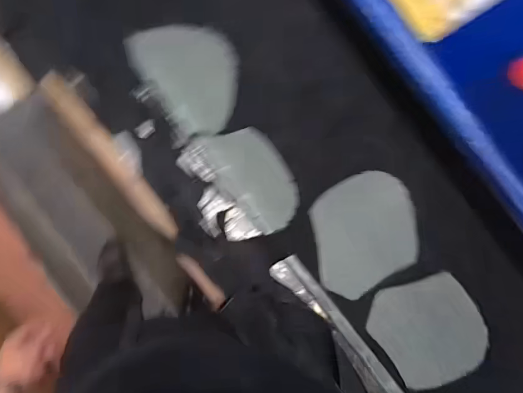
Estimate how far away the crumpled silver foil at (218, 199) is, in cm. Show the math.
Opposite edges: (184, 146), (255, 237)
Physical span: about 19.6 cm
Span in the image = sqrt((255 - 184)^2 + (237 - 146)^2) = 115 px
Focal length: about 350 px
Depth = focal length * physical span / span in the image = 350 * 19.6 / 115 = 59.7 cm
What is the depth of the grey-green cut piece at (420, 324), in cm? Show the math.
Opposite edges: (393, 286), (460, 379)
Physical span: about 20.1 cm
Span in the image = sqrt((460 - 393)^2 + (379 - 286)^2) = 115 px
Depth = focal length * physical span / span in the image = 350 * 20.1 / 115 = 61.2 cm
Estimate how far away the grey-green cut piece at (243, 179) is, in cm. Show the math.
Opposite edges: (218, 134), (283, 228)
Physical span: about 19.5 cm
Span in the image = sqrt((283 - 218)^2 + (228 - 134)^2) = 114 px
Depth = focal length * physical span / span in the image = 350 * 19.5 / 114 = 59.9 cm
